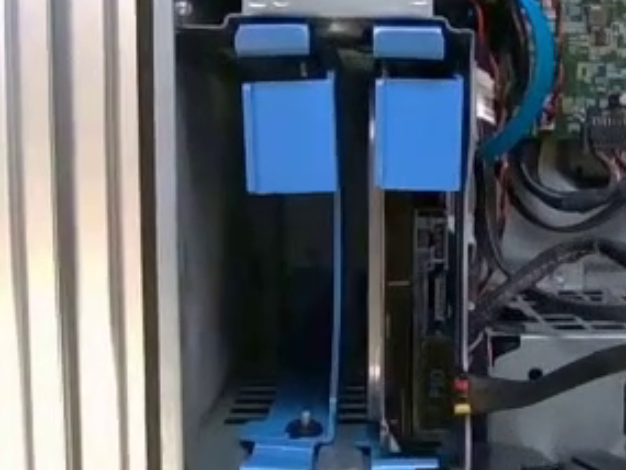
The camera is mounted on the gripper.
Q1. What's the spatial distance between the surface at (269, 282) and the point at (422, 295)?
A1. approx 15 cm

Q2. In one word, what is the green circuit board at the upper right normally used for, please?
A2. Computing

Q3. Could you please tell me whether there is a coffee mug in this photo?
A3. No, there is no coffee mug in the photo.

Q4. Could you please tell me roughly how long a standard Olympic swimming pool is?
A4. 50 metres

Q5. What's the depth to the point at (422, 295)?
A5. Looks like 21 cm.

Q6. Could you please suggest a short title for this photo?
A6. Blue brackets inside a computer case

Q7. From where this photo was taken, how far away is the surface at (113, 84)?
A7. Approximately 36 cm.

